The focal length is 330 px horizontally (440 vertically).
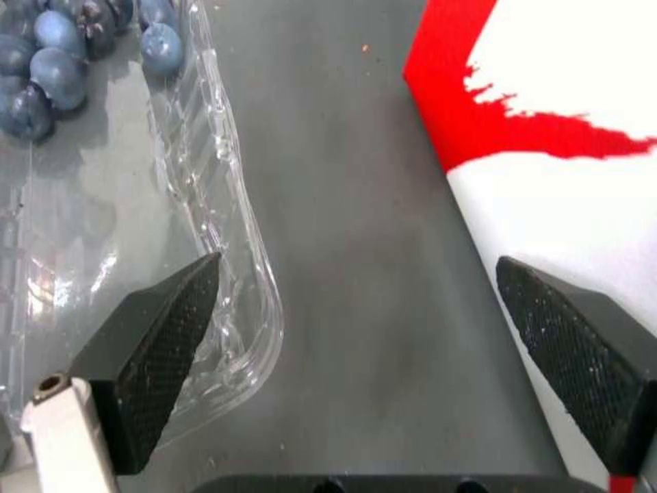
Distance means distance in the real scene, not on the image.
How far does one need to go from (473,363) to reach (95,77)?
21.6 cm

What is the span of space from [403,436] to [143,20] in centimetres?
19.1

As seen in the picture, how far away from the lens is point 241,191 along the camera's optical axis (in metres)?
0.159

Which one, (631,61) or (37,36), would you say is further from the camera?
(37,36)

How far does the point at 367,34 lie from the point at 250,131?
4.55 inches

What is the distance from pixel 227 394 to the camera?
0.121m

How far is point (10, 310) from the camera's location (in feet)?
0.390

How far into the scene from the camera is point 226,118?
178 mm

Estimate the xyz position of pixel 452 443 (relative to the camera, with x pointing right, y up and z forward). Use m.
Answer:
(0.047, -0.057, 0.128)

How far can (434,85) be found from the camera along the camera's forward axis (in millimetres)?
176

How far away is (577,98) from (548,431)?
9.9cm

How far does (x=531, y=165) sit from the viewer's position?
12.4 cm

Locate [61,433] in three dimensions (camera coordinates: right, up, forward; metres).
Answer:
(-0.049, -0.025, 0.060)

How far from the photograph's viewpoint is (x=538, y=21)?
115 mm

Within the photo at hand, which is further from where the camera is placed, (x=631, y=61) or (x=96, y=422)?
(x=631, y=61)

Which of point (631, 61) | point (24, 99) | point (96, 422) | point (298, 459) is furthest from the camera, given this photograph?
point (24, 99)

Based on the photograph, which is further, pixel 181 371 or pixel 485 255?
pixel 485 255

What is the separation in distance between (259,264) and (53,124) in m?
0.111

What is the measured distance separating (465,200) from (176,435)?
0.479 feet

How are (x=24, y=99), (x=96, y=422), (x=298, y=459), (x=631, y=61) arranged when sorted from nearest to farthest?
1. (x=96, y=422)
2. (x=631, y=61)
3. (x=298, y=459)
4. (x=24, y=99)

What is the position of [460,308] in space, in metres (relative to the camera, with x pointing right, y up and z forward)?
(0.061, -0.021, 0.154)

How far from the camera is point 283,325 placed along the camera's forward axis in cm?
13.5

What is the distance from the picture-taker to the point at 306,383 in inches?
5.01
